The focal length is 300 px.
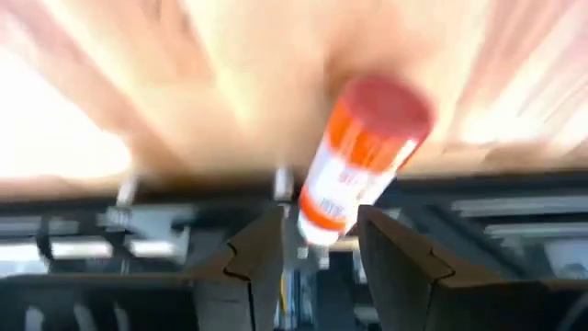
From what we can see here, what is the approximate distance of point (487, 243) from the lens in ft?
0.56

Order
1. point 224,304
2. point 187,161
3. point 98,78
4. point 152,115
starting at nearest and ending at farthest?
point 224,304, point 98,78, point 152,115, point 187,161

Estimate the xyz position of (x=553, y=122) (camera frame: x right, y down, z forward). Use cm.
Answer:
(12.8, -2.3, 14.7)

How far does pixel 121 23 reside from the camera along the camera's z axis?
99 millimetres

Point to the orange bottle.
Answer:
[362,157]

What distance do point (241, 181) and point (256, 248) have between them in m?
0.14

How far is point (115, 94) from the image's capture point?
0.13 metres

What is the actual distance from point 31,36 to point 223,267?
11.1 centimetres

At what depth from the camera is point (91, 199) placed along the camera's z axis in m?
0.23

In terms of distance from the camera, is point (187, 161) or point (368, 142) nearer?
point (368, 142)

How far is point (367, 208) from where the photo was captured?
102 millimetres

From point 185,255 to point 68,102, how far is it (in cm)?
10.2

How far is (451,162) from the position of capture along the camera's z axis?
18.4 cm

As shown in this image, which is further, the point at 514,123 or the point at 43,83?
the point at 514,123

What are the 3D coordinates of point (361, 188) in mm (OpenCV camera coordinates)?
(27, 8, 122)

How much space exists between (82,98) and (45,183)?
124 millimetres

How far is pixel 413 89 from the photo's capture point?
5.00 inches

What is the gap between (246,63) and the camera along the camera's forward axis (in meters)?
0.12
